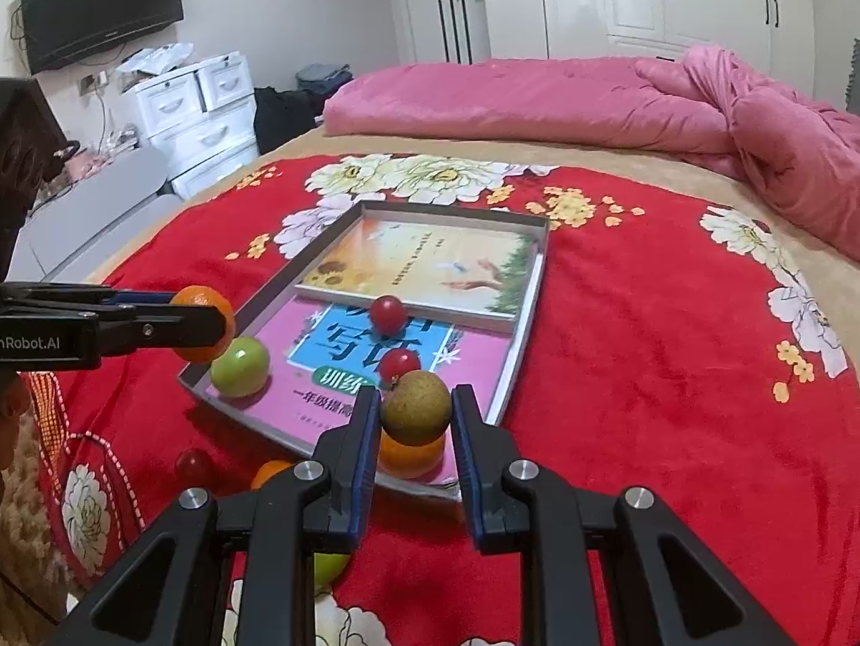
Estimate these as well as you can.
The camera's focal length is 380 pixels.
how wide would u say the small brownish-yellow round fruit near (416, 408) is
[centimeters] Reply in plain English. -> 1.9 cm
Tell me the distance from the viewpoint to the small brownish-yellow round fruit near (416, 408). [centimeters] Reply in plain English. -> I'd say 10.3 cm.
